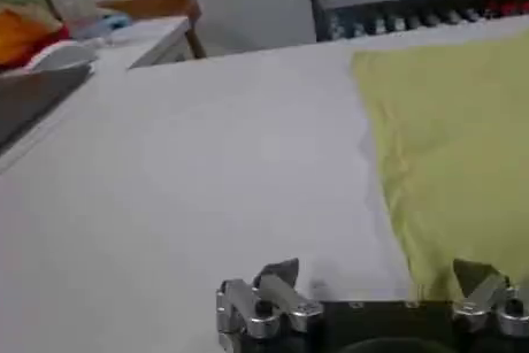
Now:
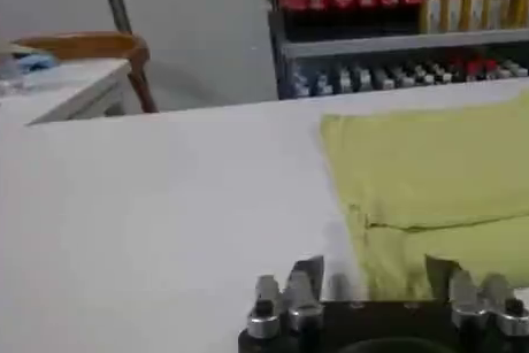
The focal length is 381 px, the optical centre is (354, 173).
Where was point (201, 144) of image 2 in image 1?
[259, 78]
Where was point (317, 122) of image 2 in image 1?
[350, 60]
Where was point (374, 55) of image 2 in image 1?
[409, 2]
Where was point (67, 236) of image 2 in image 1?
[175, 138]
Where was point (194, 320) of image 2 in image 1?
[267, 178]
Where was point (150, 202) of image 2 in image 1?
[227, 117]
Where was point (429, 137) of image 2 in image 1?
[441, 66]
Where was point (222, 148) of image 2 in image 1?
[275, 81]
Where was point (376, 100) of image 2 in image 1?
[401, 40]
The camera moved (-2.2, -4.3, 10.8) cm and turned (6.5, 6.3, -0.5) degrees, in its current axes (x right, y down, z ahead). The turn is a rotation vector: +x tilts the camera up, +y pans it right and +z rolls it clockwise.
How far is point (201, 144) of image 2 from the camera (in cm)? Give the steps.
In image 1: (259, 78)
Lens distortion: small
With the camera's turn undone = (259, 78) rotated by (-6.5, -6.3, 0.5) degrees = (216, 119)
Parallax in y = 119 − 144 = -25 px
Pixels from centre = 119 − 173 = -54 px
Depth = (focal length × move down − pixels from centre × move ahead) / parallax = (381 × (-4.3) − (-54) × 10.8) / (-25) = (-1638.3 − (-583.2)) / (-25) = -1055.1 / (-25) = 42.2 cm
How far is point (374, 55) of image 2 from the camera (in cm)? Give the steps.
In image 1: (409, 2)
Lens distortion: small
With the camera's turn undone = (409, 2) rotated by (-6.5, -6.3, 0.5) degrees = (367, 53)
Parallax in x = 367 − 374 = -7 px, too small to triangulate
Depth by eye ≈ 146.3 cm
